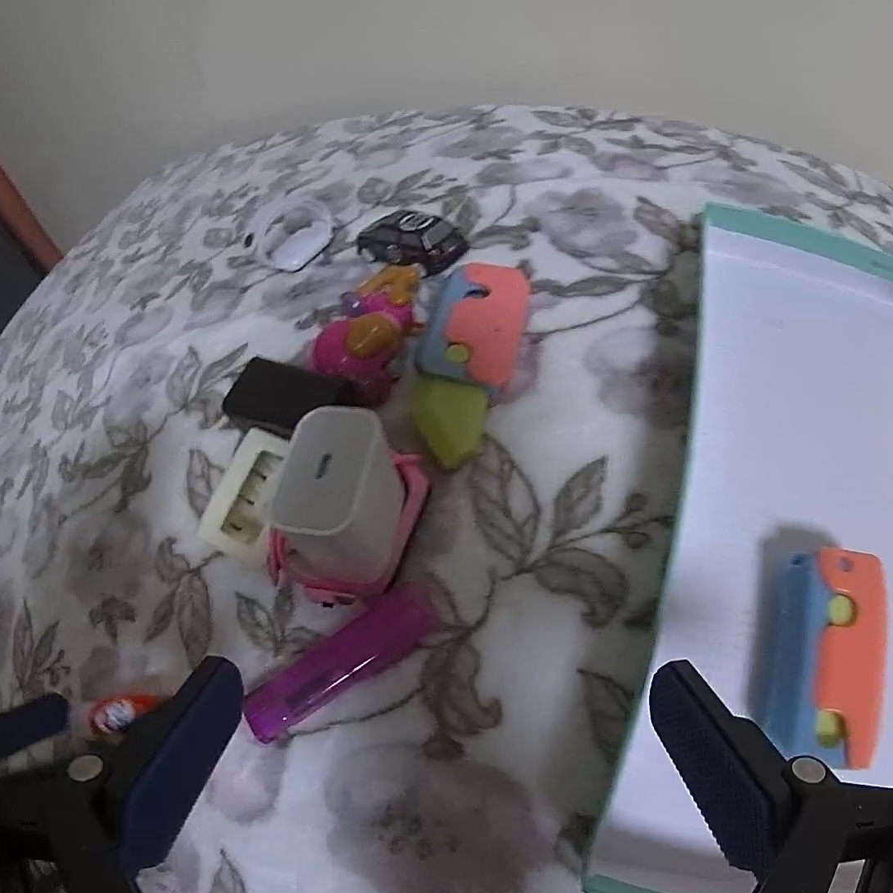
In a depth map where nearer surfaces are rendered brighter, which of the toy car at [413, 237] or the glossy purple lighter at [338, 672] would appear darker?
The toy car
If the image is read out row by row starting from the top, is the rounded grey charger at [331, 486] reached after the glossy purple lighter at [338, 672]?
No
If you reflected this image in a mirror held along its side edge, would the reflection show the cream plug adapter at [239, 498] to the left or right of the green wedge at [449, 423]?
Right
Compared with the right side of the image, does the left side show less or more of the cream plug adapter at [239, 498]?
More
